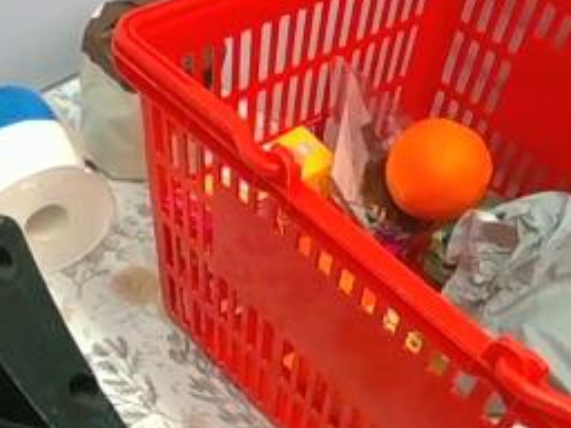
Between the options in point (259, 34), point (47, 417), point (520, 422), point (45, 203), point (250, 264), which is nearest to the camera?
point (47, 417)

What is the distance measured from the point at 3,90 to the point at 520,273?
39.7 centimetres

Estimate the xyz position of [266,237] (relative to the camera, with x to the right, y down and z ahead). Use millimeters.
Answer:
(-11, 13, 490)

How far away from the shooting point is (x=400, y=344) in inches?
17.12

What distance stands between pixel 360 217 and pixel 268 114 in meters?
0.11

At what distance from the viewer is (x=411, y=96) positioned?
0.74m

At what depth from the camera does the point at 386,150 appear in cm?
71.6

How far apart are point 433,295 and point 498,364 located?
47 mm

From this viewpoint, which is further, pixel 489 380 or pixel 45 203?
pixel 45 203

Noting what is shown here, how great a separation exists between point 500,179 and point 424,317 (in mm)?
354

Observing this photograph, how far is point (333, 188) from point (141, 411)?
0.693 ft

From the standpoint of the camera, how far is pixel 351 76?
0.68 metres

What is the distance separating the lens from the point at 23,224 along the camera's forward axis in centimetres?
63.4

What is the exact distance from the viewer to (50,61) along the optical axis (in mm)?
909

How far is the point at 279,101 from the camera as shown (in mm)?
645

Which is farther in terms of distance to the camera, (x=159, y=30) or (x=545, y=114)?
(x=545, y=114)

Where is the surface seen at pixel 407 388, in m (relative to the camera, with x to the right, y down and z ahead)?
(0.061, 0.089, 0.450)

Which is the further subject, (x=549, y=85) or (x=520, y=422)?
(x=549, y=85)

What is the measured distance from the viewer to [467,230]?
0.56 m

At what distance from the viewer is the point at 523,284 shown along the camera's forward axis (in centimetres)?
53.3

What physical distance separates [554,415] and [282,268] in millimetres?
180

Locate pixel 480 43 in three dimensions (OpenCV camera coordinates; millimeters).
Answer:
(142, -123, 704)

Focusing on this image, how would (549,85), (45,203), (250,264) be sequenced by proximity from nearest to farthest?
(250,264)
(45,203)
(549,85)
